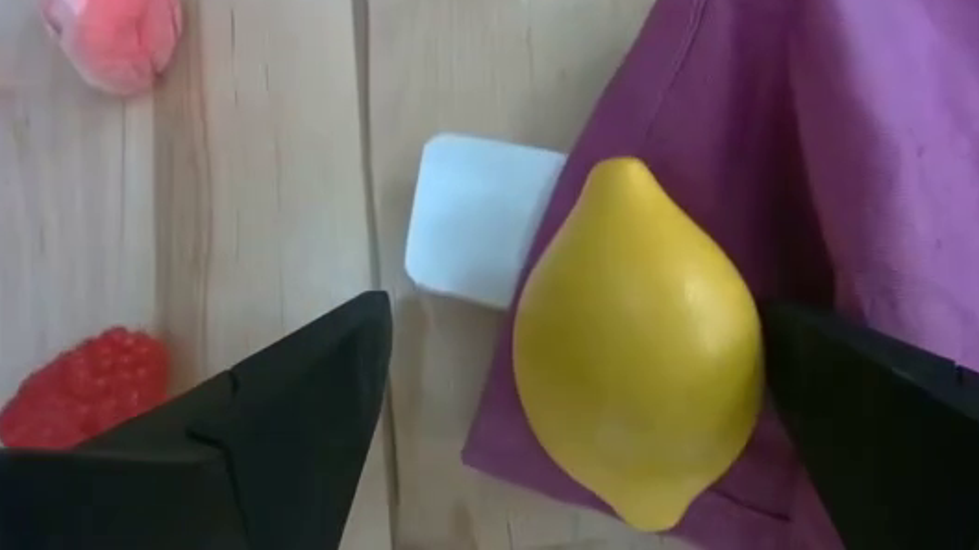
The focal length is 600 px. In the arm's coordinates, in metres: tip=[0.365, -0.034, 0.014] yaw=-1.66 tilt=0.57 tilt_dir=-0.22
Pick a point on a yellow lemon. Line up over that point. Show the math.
Yellow lemon: pixel (635, 343)
Where the gripper would land: (595, 316)
Error right in the image ≈ 0.003 m
Error up in the image ≈ -0.005 m
Image right, in the arm's axes = (cos(yaw), sin(yaw)) = (cos(-1.66), sin(-1.66)) = (-0.089, -0.996)
Image up, in the arm's axes = (-sin(yaw), cos(yaw)) = (0.996, -0.089)
Move = error right × image right + error up × image up = 0.003 × (-0.089, -0.996) + (-0.005) × (0.996, -0.089) = (-0.005, -0.003) m
New position = tip + move = (0.365, -0.034) + (-0.005, -0.003) = (0.360, -0.037) m
Distance to move = √((-0.005)² + (-0.003)²) = 0.006 m
Lined up to begin with (within 0.02 m)? 0.006 < 0.02, so yes
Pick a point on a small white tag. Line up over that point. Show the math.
Small white tag: pixel (478, 225)
Where the gripper would land: (595, 316)
Error right in the image ≈ -0.022 m
Error up in the image ≈ 0.020 m
Image right, in the arm's axes = (cos(yaw), sin(yaw)) = (cos(-1.66), sin(-1.66)) = (-0.089, -0.996)
Image up, in the arm's axes = (-sin(yaw), cos(yaw)) = (0.996, -0.089)
Move = error right × image right + error up × image up = -0.022 × (-0.089, -0.996) + 0.020 × (0.996, -0.089) = (0.022, 0.020) m
New position = tip + move = (0.365, -0.034) + (0.022, 0.020) = (0.387, -0.014) m
Distance to move = √(0.022² + 0.020²) = 0.030 m
Lined up to begin with (within 0.02 m)? 0.030 ≥ 0.02, so no
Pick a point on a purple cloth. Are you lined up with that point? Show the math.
Purple cloth: pixel (889, 125)
Where the gripper would land: (595, 316)
Error right in the image ≈ 0.047 m
Error up in the image ≈ 0.031 m
Image right, in the arm's axes = (cos(yaw), sin(yaw)) = (cos(-1.66), sin(-1.66)) = (-0.089, -0.996)
Image up, in the arm's axes = (-sin(yaw), cos(yaw)) = (0.996, -0.089)
Move = error right × image right + error up × image up = 0.047 × (-0.089, -0.996) + 0.031 × (0.996, -0.089) = (0.027, -0.050) m
New position = tip + move = (0.365, -0.034) + (0.027, -0.050) = (0.392, -0.084) m
Distance to move = √(0.027² + (-0.050)²) = 0.057 m
Lined up (within 0.02 m)? 0.057 ≥ 0.02, so no
